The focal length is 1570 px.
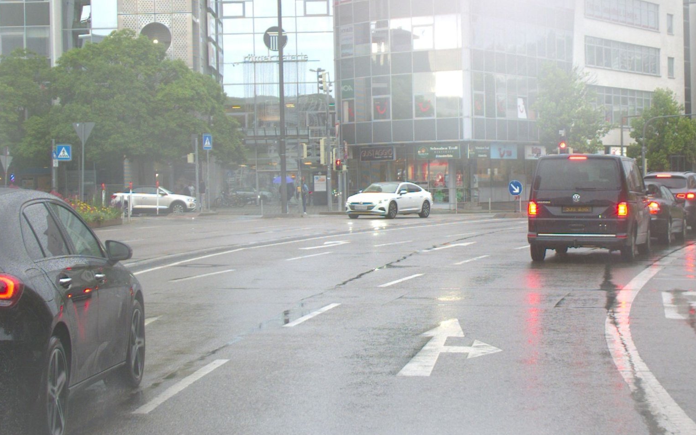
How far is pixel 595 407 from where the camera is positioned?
32.4ft

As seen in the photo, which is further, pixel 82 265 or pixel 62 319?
pixel 62 319

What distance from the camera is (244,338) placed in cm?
1402

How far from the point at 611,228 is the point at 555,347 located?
14.7 meters

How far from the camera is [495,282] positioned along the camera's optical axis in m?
21.0

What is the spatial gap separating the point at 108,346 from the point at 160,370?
4012 mm

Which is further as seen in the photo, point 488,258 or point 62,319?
point 488,258

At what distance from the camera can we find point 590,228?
27.7m

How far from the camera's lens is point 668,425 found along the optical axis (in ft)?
30.5

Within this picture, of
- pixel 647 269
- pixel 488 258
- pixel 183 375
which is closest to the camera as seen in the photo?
pixel 183 375

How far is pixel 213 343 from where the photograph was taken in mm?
13386

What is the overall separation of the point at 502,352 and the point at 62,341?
5541 mm

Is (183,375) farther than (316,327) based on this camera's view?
No

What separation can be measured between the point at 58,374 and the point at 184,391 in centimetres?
323

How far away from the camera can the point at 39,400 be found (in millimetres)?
7753

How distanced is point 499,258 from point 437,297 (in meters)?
8.29

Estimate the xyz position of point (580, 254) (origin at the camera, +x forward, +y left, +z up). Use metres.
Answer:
(27.93, -4.12, -0.65)

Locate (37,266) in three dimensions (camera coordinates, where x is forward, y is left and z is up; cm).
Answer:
(758, 150, -23)

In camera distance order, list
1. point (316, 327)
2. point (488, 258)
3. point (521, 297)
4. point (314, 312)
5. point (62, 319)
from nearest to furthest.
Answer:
point (62, 319) → point (316, 327) → point (314, 312) → point (521, 297) → point (488, 258)

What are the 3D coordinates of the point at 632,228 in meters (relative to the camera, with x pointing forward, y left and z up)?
(27.57, -4.97, -0.19)

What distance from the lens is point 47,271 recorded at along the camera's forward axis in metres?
7.47

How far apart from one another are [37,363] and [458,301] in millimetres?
10949

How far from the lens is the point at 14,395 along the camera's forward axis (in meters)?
7.56
